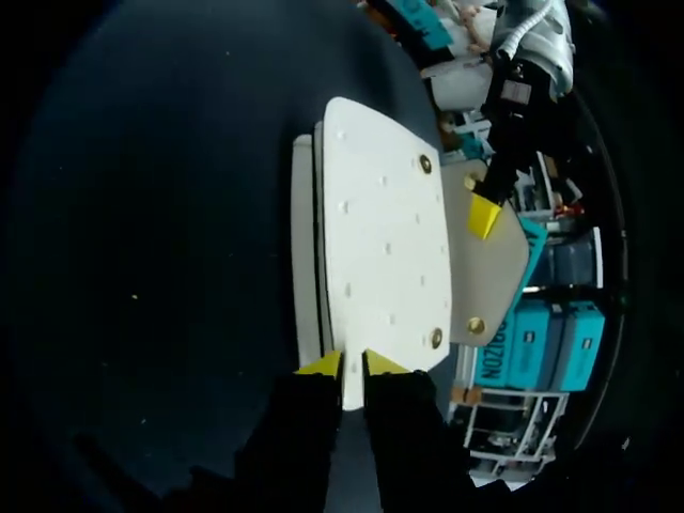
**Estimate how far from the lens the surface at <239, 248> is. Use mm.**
About 128 mm from the camera.

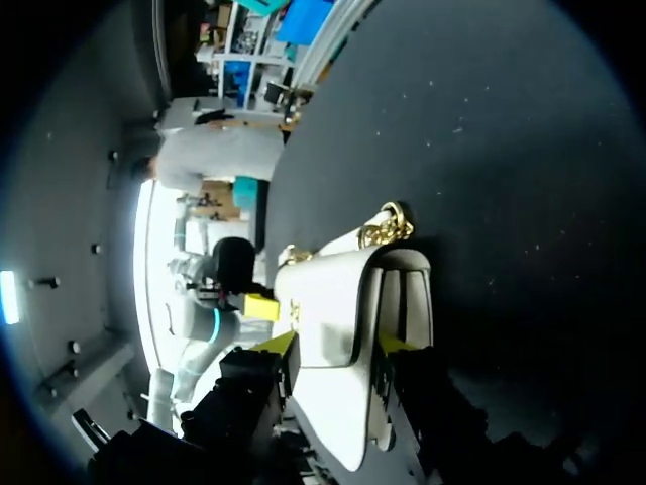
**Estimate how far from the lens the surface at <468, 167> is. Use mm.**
About 84 mm from the camera.

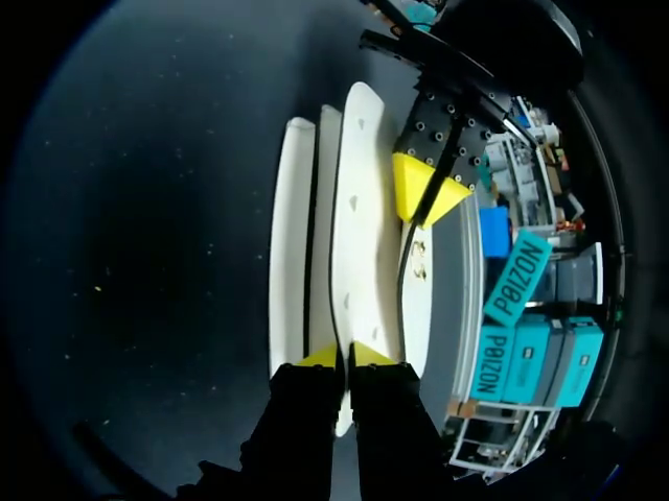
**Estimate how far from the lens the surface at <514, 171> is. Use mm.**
About 1866 mm from the camera.

